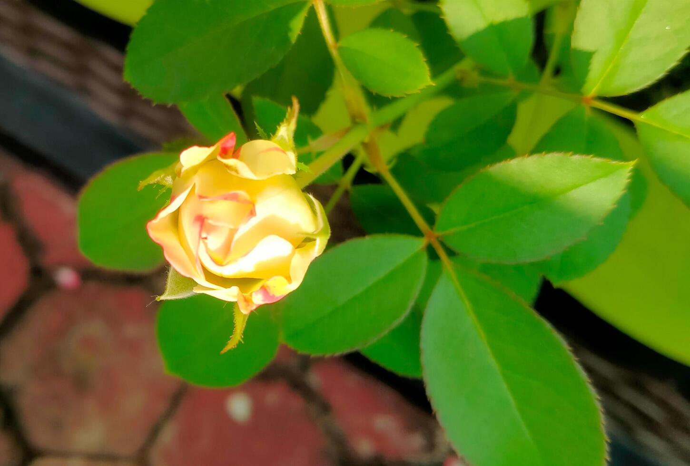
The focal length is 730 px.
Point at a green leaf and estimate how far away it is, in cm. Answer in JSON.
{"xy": [531, 206], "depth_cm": 19.0}
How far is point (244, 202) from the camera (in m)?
0.148
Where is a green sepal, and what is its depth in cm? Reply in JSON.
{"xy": [288, 129], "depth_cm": 16.1}
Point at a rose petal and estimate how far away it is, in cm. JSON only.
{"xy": [260, 160], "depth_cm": 15.2}
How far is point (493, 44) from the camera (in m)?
0.209
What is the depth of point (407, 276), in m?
0.209
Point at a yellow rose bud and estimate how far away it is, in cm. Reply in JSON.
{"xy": [241, 222], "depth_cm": 15.0}
